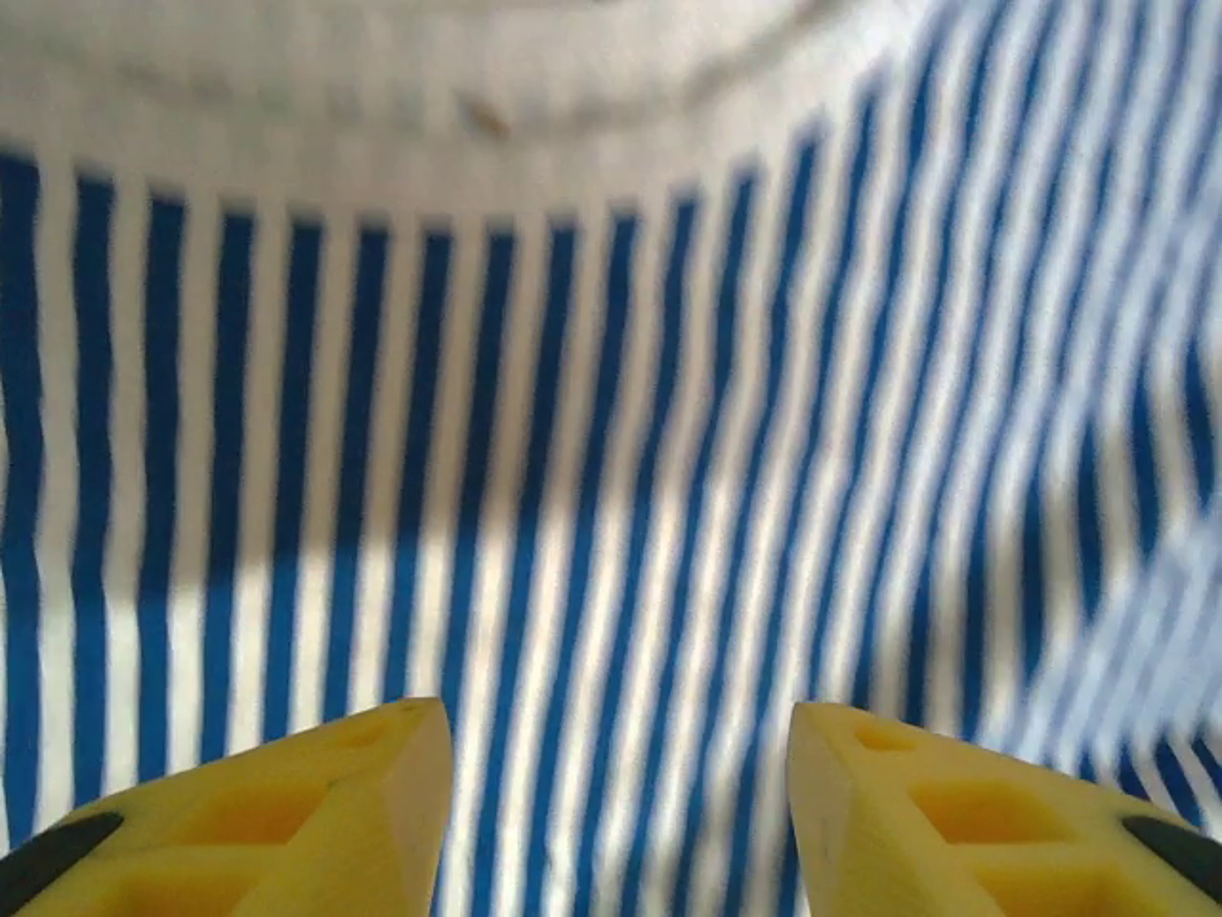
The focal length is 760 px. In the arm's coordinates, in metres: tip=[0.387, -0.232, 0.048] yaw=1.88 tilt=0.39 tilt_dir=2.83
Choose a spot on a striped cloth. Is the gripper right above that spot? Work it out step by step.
Striped cloth: pixel (673, 396)
Where the gripper would land: (564, 626)
Gap right in the image ≈ 0.019 m
Gap up in the image ≈ 0.040 m
Image right, in the arm's axes = (cos(yaw), sin(yaw)) = (cos(1.88), sin(1.88)) = (-0.304, 0.953)
Image up, in the arm's axes = (-sin(yaw), cos(yaw)) = (-0.953, -0.304)
Move = gap right * image right + gap up * image up = 0.019 * (-0.304, 0.953) + 0.040 * (-0.953, -0.304) = (-0.044, 0.006) m
New position = tip + move = (0.387, -0.232) + (-0.044, 0.006) = (0.343, -0.226) m
Distance to move = sqrt((-0.044)^2 + 0.006^2) = 0.044 m
Lined up (within 0.02 m)? 0.044 >= 0.02, so no
